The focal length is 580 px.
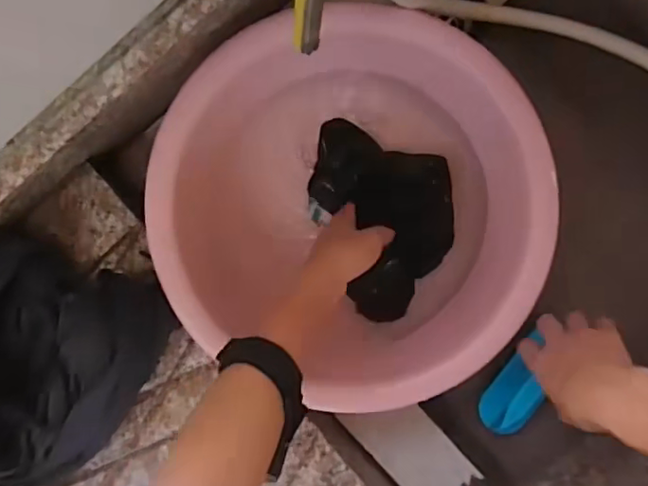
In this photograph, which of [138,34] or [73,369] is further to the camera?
[73,369]

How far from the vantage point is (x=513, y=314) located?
0.52 m

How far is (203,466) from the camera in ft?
1.04

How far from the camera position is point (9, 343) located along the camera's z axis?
1.650 ft

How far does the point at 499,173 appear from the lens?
1.766 ft

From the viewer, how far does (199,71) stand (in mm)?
499

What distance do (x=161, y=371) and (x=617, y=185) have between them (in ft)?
1.71

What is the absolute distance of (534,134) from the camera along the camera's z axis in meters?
0.50

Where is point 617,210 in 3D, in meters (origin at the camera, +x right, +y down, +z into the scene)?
(0.333, -0.037, 0.640)

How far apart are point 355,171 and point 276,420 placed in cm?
28.1

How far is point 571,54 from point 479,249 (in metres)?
0.26

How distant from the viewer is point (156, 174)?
0.50 m

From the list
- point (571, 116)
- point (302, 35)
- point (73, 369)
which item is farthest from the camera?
point (571, 116)

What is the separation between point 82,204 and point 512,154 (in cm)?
39.3

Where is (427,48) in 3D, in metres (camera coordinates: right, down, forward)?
(0.098, -0.182, 0.532)

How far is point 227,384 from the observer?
360 millimetres

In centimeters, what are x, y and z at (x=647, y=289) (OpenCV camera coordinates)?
(35.7, 5.1, 62.2)

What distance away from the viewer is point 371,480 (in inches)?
23.49

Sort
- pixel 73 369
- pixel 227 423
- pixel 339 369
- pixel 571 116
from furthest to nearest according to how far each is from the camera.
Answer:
pixel 571 116, pixel 339 369, pixel 73 369, pixel 227 423

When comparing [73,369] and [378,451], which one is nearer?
[73,369]

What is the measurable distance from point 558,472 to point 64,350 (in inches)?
19.71

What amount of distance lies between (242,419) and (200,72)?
11.83 inches

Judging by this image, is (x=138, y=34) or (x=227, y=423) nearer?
(x=227, y=423)
